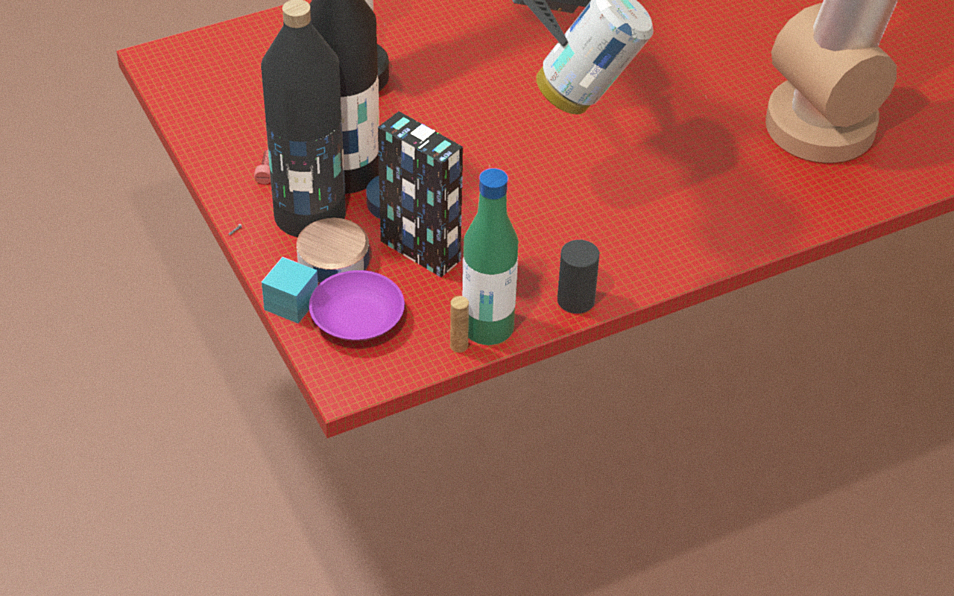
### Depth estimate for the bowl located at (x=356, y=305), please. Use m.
2.03

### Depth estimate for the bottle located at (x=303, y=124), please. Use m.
1.97

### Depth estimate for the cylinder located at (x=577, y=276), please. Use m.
1.98

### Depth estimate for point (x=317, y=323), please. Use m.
1.98

